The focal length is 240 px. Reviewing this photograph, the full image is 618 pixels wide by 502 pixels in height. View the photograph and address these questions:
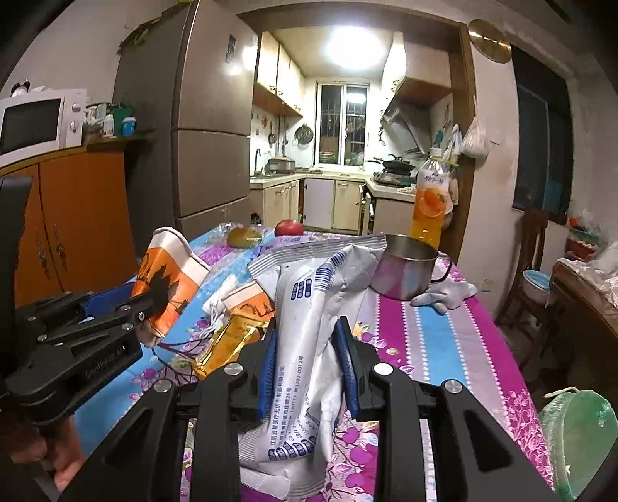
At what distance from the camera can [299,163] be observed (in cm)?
322.4

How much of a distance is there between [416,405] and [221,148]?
3.688 ft

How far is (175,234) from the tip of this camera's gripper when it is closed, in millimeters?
126

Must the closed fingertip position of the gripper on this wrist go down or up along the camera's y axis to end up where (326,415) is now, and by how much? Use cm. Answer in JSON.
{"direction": "down", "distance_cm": 2.2}

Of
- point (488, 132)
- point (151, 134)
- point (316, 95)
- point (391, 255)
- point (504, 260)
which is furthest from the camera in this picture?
point (316, 95)

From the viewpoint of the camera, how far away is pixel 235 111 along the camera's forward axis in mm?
944

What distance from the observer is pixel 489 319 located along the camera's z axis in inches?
13.91

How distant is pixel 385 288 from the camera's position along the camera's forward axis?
42.3 centimetres

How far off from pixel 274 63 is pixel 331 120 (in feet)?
5.088

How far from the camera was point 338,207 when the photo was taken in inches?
116.25

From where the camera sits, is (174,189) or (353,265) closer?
(353,265)

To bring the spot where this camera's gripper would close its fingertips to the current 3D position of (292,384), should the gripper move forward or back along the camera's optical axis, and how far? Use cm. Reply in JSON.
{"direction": "back", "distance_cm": 4.7}

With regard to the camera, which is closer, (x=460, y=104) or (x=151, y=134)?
(x=151, y=134)

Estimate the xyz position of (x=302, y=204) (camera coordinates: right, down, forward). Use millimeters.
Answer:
(-80, -773, 3012)

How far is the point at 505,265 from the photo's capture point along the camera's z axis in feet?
3.993

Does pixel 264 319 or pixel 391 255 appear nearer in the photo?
pixel 264 319

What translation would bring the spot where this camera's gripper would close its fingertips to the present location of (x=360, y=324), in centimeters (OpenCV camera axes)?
(7.8, 5.7, 22.5)

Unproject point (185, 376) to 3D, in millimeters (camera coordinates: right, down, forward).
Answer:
(-149, 137, 238)

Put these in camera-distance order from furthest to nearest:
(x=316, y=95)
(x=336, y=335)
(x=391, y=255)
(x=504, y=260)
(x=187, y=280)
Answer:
(x=316, y=95) > (x=504, y=260) > (x=391, y=255) > (x=187, y=280) > (x=336, y=335)

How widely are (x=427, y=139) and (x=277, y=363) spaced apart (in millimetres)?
2330

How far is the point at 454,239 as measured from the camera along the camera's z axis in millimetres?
1262

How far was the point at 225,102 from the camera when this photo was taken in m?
0.851

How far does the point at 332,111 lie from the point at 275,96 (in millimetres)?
1376

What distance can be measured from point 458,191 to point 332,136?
8.078ft

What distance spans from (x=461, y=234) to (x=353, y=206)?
179.0cm

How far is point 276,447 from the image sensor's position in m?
0.069

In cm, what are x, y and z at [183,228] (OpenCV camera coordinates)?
(-48.0, -13.8, 81.7)
